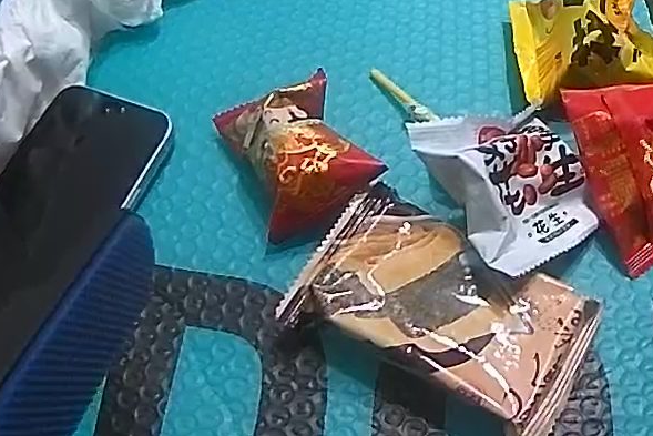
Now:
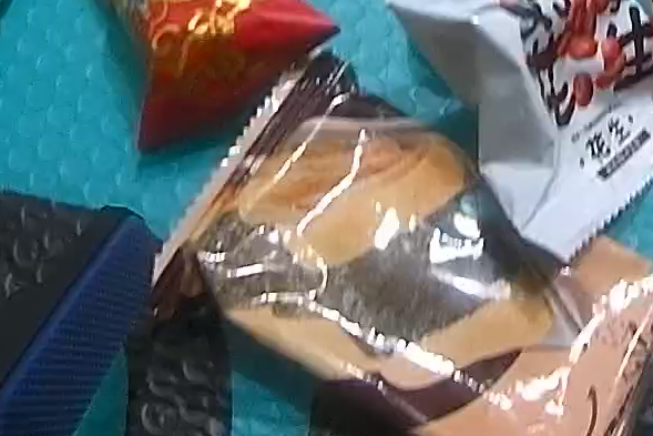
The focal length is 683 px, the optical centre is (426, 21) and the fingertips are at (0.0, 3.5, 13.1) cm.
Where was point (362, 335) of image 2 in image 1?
[405, 325]
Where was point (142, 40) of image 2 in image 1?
[272, 176]
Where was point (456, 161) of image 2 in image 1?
[456, 236]
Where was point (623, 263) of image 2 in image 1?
[553, 287]
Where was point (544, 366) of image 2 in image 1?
[507, 340]
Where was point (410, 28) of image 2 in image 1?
[429, 167]
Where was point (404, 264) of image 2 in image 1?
[427, 289]
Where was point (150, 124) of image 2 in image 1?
[276, 225]
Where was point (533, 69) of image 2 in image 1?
[494, 181]
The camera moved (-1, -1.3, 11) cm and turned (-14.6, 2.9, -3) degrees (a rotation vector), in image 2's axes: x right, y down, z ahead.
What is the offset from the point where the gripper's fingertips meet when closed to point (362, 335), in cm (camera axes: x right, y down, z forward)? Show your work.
Same point in image 1: (405, 325)
Lens distortion: large, but it mostly cancels out here
Without the rotation = (405, 325) rotated by (14.6, -2.9, 3) degrees = (363, 132)
Disparity in y = 132 − 335 = -203 px
Pixels from centre = 132 − 21 = 111 px
Depth = (focal length × move down − pixels from centre × move ahead) ÷ disparity = (683 × (-1.3) − 111 × 11) ÷ (-203) = (-887.9 − 1221) ÷ (-203) = -2108.9 ÷ (-203) = 10.4 cm
Right of the camera ≈ -1.1 cm
Down from the camera ≈ 5.2 cm
From the fingertips = (right, down, depth) − fingertips = (-1.1, 5.2, 10.4) − (0.0, 3.5, 13.1) = (-1.1, 1.7, -2.7) cm
Would the fingertips close on that exact spot? maybe
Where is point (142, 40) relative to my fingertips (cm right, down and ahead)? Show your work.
Same point in image 1: (272, 176)
Lens distortion: too large to triangulate
Depth by eye ≈ 13.8 cm
Right of the camera ≈ -6.1 cm
Down from the camera ≈ 0.4 cm
From the fingertips = (right, down, depth) − fingertips = (-6.1, 0.4, 13.8) − (0.0, 3.5, 13.1) = (-6.1, -3.1, 0.7) cm
Would the fingertips close on that exact spot? no
